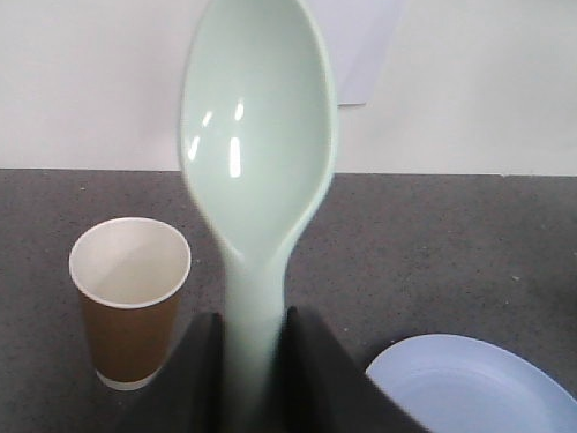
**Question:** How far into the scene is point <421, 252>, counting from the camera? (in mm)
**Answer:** 688 mm.

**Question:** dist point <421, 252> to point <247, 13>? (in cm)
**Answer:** 58.5 cm.

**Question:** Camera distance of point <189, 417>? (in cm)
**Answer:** 7.9 cm.

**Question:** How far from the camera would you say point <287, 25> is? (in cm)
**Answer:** 13.4 cm.

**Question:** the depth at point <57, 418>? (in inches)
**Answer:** 17.7 in.

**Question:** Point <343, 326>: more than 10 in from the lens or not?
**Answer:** Yes.

